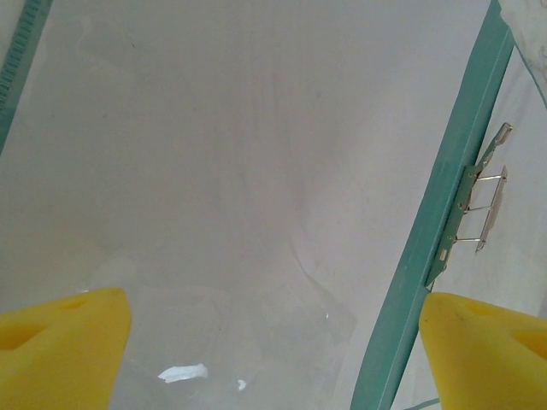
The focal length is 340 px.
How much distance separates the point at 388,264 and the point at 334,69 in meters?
0.127

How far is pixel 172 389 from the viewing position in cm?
13.8

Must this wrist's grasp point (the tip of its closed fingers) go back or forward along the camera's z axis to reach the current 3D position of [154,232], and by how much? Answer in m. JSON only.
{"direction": "forward", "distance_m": 0.025}

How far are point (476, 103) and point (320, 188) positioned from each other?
161mm

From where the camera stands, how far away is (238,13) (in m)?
0.121

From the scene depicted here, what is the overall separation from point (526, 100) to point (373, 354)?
262 mm

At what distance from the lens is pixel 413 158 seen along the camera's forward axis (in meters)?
0.207

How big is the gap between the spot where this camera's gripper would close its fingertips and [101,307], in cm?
4.5

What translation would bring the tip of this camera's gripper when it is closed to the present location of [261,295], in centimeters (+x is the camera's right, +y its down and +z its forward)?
(-0.6, 1.3, 6.1)

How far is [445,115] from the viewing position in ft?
0.721

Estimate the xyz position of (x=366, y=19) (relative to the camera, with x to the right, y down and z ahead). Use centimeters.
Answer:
(4.5, -8.9, 16.0)

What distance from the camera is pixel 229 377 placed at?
0.508 feet

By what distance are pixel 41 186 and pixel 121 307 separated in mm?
43

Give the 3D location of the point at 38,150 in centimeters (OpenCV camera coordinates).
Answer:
(-6.7, -1.5, 9.5)

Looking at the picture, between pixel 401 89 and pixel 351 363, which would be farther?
pixel 351 363

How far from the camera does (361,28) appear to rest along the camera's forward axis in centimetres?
15.9

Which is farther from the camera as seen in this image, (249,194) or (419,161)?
(419,161)

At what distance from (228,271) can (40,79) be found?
0.305 feet

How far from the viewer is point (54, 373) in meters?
0.065

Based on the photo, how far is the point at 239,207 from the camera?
13.9 cm

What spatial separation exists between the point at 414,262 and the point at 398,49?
0.460ft

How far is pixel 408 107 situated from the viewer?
0.194 m

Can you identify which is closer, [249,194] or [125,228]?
[125,228]

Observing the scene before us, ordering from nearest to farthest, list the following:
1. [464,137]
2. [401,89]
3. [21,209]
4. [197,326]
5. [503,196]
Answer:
[21,209] < [197,326] < [401,89] < [464,137] < [503,196]

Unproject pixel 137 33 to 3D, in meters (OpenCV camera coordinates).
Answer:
(-0.042, -0.053, 0.103)

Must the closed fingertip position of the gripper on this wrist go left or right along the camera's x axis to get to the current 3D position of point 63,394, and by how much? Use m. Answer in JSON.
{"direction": "left", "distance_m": 0.044}

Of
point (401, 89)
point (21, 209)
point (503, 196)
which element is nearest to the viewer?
point (21, 209)
